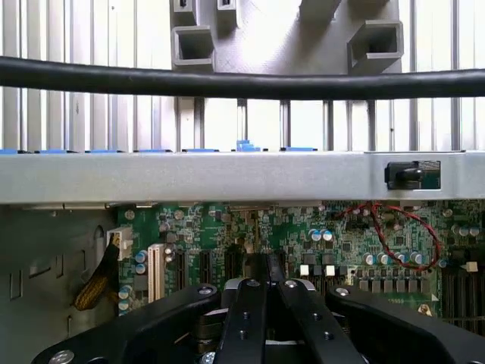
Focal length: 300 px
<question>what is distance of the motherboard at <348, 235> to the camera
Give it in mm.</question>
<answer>251 mm</answer>
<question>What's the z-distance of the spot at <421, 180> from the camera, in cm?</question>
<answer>9.9 cm</answer>
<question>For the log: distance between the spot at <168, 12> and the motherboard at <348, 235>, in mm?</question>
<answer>254 mm</answer>
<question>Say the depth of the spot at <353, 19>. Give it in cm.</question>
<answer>26.7 cm</answer>
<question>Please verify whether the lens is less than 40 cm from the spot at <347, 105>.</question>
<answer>Yes</answer>
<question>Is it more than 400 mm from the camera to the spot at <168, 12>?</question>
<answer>No</answer>
